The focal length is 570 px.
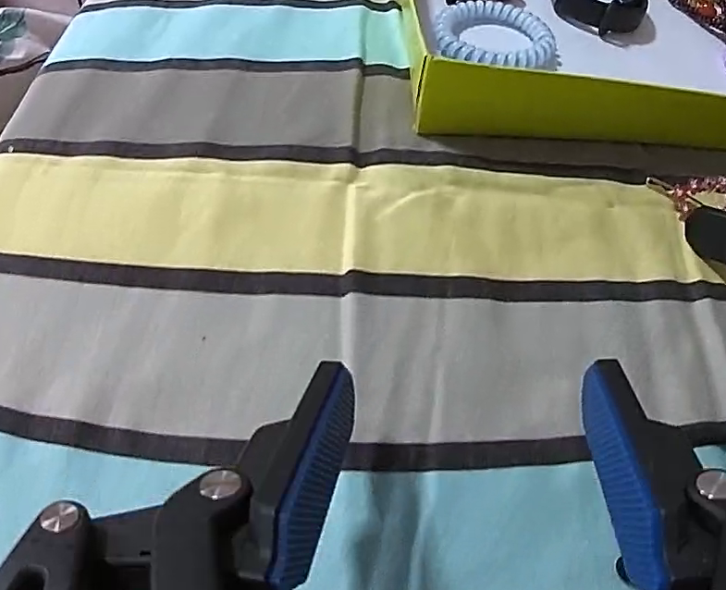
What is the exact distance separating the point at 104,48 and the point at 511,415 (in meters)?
0.23

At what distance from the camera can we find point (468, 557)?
0.425 feet

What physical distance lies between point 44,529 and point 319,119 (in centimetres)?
16.8

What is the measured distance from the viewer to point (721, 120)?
0.621ft

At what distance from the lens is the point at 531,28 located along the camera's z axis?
0.23 meters

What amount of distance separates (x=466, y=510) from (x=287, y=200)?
0.11 m

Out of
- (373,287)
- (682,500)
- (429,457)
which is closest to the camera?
(682,500)

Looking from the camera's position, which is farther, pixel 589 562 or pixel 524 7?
pixel 524 7

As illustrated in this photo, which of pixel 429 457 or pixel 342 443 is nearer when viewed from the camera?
pixel 342 443

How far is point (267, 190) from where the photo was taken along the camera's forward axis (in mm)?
186

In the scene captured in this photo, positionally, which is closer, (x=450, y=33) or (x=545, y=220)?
(x=545, y=220)

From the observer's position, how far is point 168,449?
0.14m

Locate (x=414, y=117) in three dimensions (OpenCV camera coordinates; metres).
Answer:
(0.018, -0.066, 0.204)

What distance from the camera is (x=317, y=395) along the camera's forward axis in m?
0.11

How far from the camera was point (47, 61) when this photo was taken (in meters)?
0.22

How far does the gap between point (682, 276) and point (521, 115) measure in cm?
8.2

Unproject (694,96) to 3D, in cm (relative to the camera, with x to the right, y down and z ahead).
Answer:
(12.4, -7.4, 17.8)

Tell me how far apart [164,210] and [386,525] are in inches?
4.70

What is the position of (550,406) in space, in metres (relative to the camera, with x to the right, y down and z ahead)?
(0.051, 0.032, 0.151)

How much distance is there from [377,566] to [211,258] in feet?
0.33

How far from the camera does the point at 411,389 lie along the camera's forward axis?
0.15 m

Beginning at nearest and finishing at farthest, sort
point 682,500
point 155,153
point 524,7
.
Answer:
point 682,500 → point 155,153 → point 524,7

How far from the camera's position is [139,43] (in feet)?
0.75
